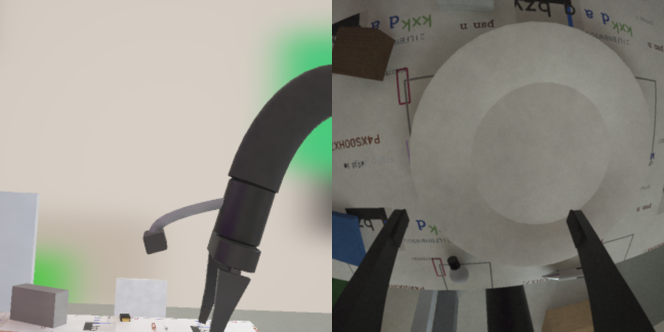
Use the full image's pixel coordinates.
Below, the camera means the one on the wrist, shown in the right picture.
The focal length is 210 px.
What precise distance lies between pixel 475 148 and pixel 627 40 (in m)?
0.193

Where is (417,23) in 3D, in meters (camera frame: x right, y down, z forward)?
(-0.067, -0.123, 0.137)

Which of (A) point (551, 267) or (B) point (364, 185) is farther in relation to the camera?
(A) point (551, 267)

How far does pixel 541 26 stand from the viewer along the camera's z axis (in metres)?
0.134

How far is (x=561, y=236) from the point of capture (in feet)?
0.668

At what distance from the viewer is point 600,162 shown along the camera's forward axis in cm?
18.8

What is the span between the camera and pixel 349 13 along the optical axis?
121mm

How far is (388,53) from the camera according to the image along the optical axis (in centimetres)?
13.8

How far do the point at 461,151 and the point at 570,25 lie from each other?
15.3 centimetres

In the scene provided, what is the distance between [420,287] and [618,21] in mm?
391

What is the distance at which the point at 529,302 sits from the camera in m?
1.605

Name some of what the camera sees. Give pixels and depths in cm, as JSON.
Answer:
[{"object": "plate", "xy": [529, 142], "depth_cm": 17.5}, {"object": "marker", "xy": [566, 274], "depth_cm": 22.3}, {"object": "bulb", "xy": [457, 270], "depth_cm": 19.8}, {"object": "tile", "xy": [337, 235], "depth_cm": 18.3}, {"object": "block", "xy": [360, 53], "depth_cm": 10.7}]

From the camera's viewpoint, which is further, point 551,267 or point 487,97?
point 551,267

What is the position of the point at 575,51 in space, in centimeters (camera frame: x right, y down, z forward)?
(6.6, -9.5, 14.5)

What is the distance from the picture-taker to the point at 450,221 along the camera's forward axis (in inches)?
7.14

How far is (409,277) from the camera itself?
0.219 metres

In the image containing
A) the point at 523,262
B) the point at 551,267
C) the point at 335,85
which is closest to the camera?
the point at 335,85

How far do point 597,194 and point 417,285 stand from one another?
0.807ft
